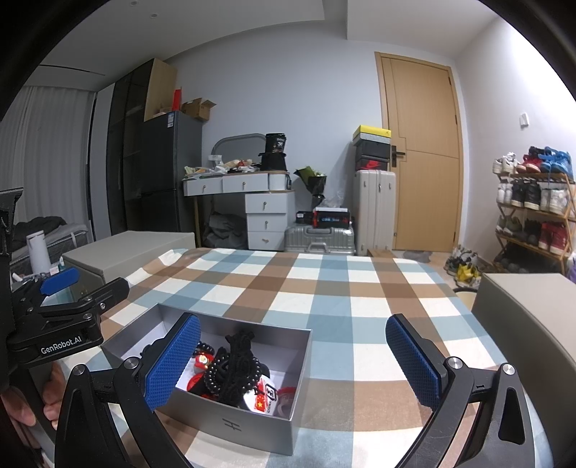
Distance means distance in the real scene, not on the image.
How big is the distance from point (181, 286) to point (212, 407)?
0.343 m

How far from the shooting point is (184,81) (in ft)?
6.099

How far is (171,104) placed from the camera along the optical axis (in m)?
1.846

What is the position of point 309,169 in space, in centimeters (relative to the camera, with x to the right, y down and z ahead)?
(12.1, -65.7, 172.8)

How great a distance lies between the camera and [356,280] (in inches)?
17.00

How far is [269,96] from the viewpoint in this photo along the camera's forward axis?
182.3cm

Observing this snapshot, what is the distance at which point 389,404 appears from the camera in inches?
6.17

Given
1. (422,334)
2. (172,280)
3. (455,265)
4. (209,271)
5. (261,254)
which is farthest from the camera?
(455,265)

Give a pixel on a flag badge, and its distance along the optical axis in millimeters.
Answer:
[265, 398], 157 millimeters

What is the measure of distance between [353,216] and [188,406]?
178.2 cm

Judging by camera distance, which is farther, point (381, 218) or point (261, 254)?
point (381, 218)

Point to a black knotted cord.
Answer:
[239, 340]

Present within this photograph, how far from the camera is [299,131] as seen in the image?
189.2 cm

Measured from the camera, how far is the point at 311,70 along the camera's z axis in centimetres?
167.9

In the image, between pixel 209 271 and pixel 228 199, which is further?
pixel 228 199

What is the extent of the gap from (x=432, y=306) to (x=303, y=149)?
1932 millimetres

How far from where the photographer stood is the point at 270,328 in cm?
19.4

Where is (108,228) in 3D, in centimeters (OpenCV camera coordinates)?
(-238.7, -27.7, 209.8)

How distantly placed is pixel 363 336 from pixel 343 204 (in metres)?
1.876
